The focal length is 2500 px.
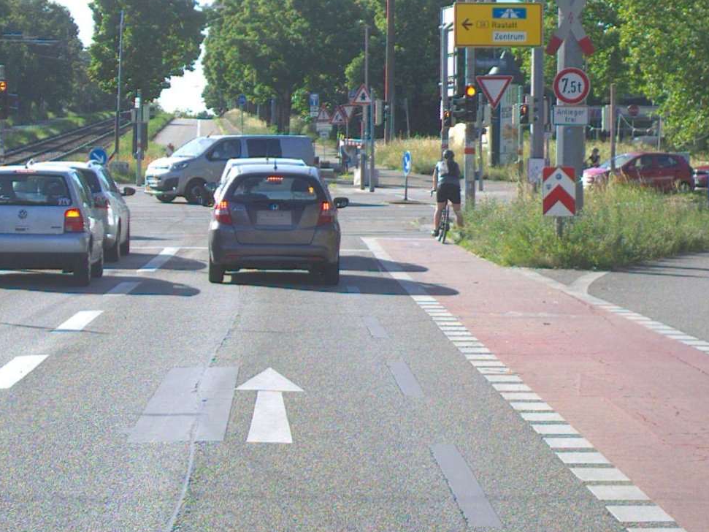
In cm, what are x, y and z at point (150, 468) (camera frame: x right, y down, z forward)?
(-103, 101, 1270)

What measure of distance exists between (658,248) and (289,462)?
27.6 metres

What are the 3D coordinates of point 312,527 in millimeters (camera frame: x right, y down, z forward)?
(-180, 1118, 10781)

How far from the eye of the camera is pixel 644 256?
129ft

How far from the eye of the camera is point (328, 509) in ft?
37.1

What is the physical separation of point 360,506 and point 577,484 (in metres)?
1.37

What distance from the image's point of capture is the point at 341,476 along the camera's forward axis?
12.6 metres

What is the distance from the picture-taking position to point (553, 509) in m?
11.5

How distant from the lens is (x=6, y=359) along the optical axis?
19113 millimetres

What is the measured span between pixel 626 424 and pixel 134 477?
3988mm

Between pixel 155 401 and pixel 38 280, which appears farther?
pixel 38 280

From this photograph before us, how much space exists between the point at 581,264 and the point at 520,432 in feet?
75.8

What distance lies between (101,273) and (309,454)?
1704cm

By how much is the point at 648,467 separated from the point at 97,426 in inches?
134

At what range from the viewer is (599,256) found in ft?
124

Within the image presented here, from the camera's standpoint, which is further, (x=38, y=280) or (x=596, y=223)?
(x=596, y=223)

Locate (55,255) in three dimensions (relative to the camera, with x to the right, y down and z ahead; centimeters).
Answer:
(-361, -12, 3007)

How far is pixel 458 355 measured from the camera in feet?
68.0

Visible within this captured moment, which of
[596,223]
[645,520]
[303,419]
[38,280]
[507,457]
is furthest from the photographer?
[596,223]

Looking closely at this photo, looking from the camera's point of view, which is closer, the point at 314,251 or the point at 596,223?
the point at 314,251

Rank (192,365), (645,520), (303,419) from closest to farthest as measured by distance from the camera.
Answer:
(645,520) → (303,419) → (192,365)

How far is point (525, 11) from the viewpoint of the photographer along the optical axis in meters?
55.5

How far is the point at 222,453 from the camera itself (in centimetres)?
1329
